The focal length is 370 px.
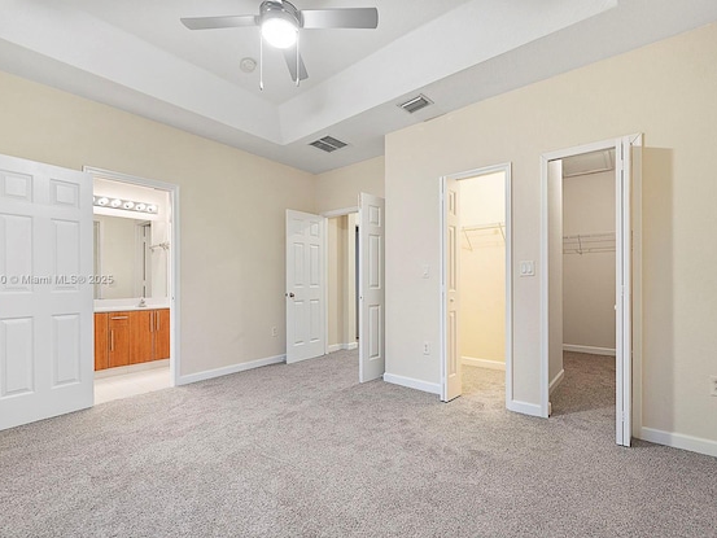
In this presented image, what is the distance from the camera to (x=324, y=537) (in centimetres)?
155

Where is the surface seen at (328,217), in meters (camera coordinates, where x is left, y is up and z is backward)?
(0.45, 0.79, -5.68)

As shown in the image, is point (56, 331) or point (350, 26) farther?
point (56, 331)

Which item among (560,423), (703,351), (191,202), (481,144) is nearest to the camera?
(703,351)

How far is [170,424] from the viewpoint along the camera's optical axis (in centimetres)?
286

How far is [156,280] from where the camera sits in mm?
5413

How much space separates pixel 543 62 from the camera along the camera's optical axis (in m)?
2.78

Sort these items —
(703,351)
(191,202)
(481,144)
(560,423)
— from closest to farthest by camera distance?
(703,351) → (560,423) → (481,144) → (191,202)

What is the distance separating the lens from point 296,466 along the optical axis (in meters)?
2.16

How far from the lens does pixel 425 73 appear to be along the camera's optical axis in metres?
3.05

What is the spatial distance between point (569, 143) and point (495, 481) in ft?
8.17

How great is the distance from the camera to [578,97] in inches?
112

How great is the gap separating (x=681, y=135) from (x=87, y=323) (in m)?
4.80

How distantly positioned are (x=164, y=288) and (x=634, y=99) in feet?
18.9

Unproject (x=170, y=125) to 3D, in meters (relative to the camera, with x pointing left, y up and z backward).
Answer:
(2.00, 1.53, -3.97)

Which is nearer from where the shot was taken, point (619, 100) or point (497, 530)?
point (497, 530)

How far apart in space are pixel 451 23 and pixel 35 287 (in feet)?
12.7

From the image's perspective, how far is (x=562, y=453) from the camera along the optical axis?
7.51 ft

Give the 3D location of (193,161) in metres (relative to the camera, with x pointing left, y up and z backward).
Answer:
(1.86, 1.21, -4.20)

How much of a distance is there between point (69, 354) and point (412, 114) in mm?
3774

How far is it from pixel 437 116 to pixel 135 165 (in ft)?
9.99

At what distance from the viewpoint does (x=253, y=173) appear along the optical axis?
15.8 ft

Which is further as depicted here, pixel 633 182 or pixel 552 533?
pixel 633 182
